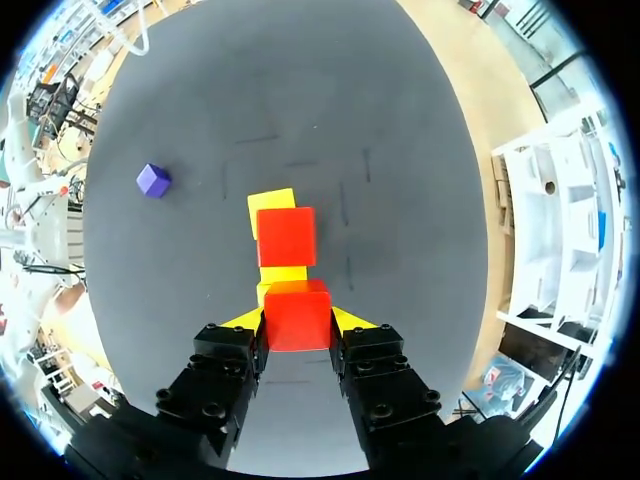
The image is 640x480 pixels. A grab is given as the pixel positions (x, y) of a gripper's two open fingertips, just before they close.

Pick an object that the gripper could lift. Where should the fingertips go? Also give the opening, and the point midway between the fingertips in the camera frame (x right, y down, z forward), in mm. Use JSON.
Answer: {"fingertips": [[141, 205], [180, 165]], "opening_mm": 79, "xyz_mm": [-187, -59, 217]}

